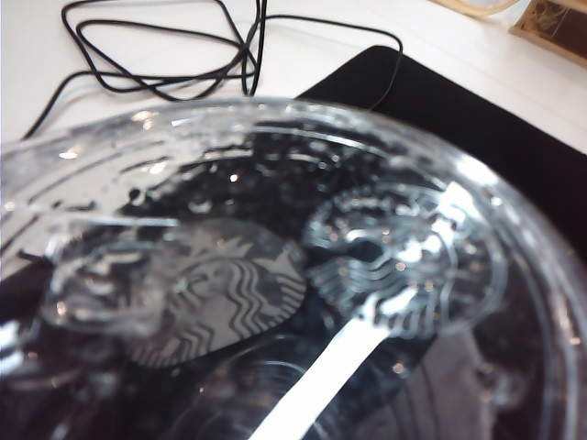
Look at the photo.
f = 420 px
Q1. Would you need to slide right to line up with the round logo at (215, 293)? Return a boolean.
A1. false

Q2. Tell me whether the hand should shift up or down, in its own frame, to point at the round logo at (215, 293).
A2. down

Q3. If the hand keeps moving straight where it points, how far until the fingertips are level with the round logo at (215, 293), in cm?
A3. roughly 8cm

